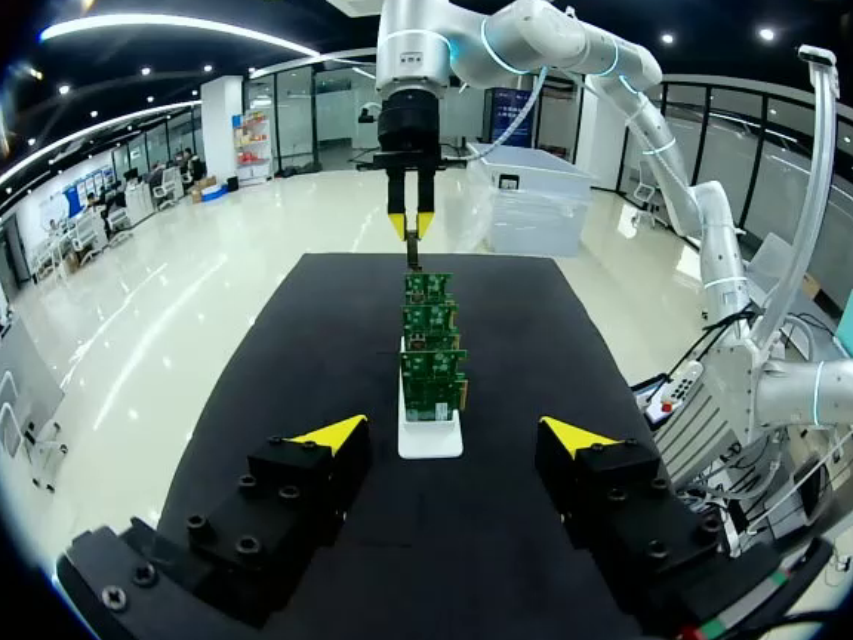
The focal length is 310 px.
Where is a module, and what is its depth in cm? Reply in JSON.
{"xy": [434, 382], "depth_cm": 31.9}
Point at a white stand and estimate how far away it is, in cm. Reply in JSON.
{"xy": [421, 440], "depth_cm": 36.6}
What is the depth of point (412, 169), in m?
0.37
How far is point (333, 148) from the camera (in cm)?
487.9
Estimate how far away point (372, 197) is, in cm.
379.4
